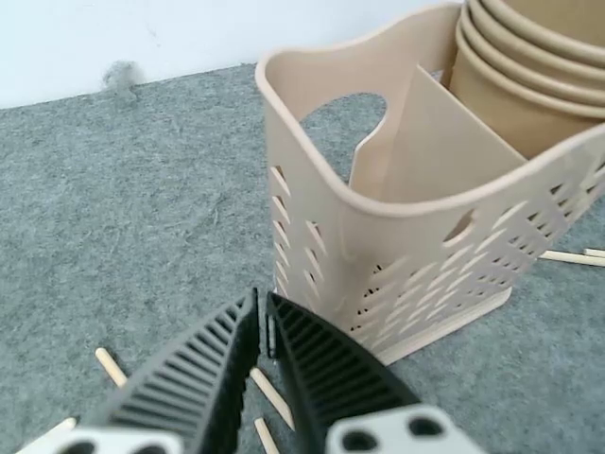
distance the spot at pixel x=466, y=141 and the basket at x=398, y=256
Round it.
0.06 meters
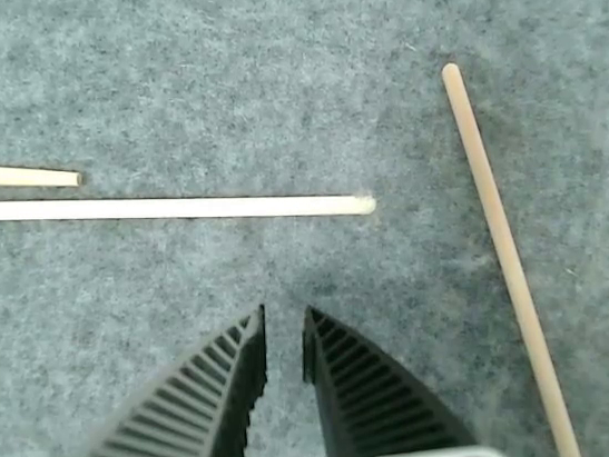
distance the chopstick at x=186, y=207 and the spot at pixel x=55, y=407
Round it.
0.08 meters
